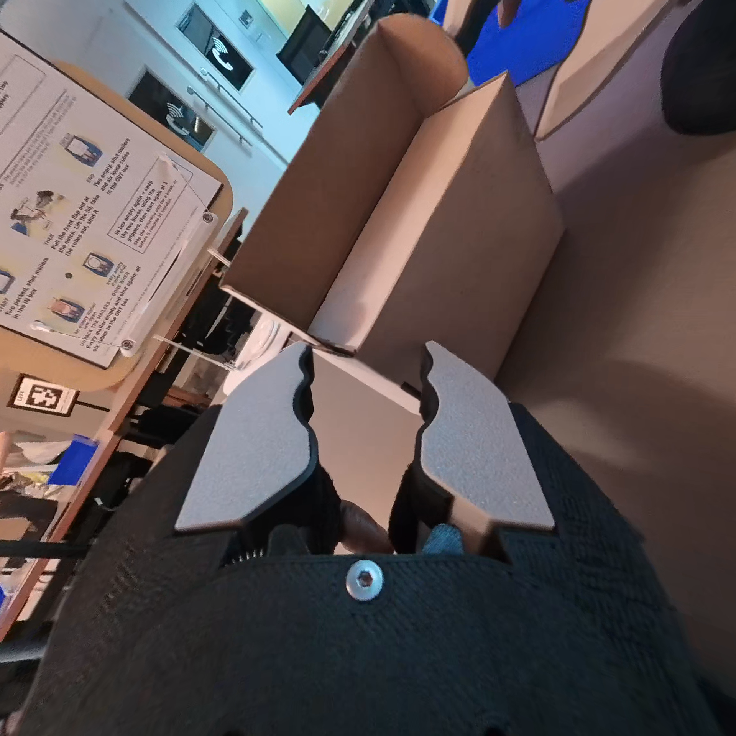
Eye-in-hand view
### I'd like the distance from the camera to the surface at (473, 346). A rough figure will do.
Close to 0.17 m.

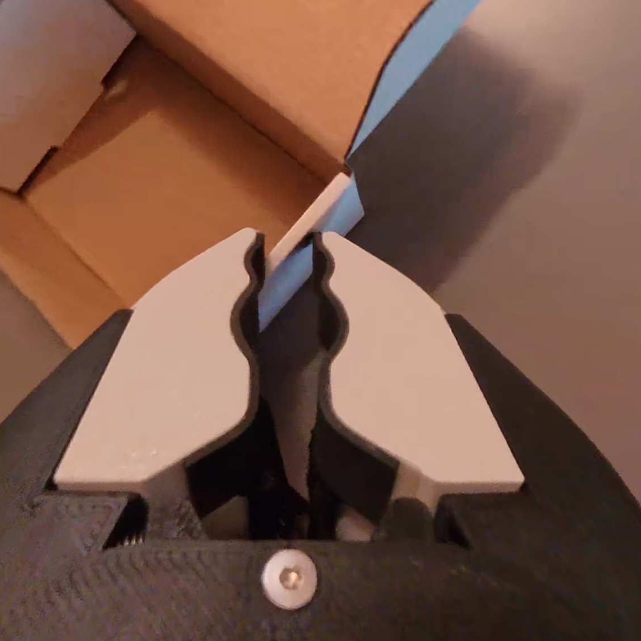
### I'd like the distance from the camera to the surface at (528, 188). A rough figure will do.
Close to 0.17 m.

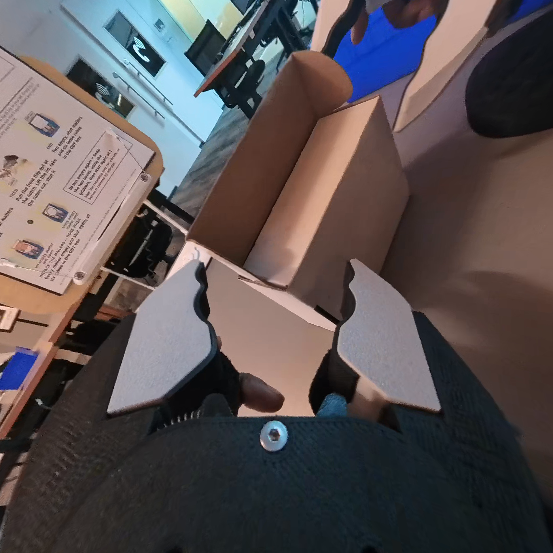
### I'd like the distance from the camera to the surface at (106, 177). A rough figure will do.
Close to 0.39 m.

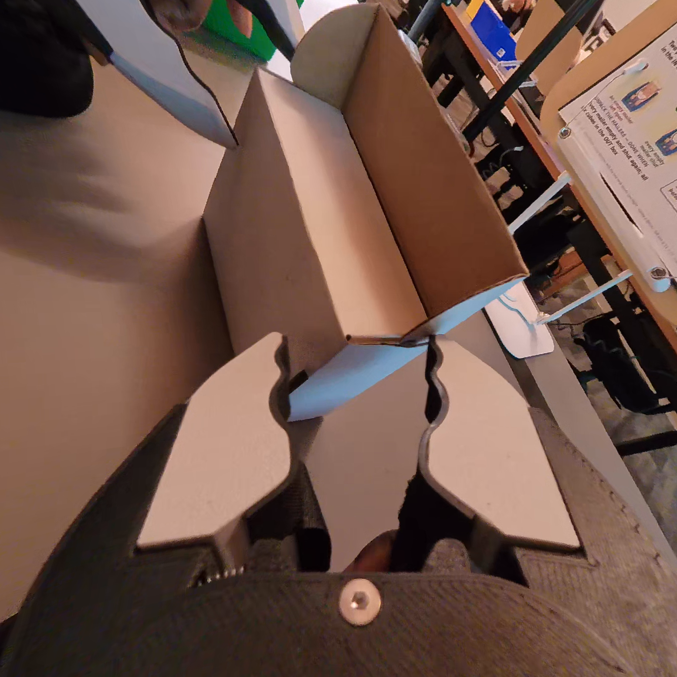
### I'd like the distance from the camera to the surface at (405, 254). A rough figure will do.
Close to 0.17 m.

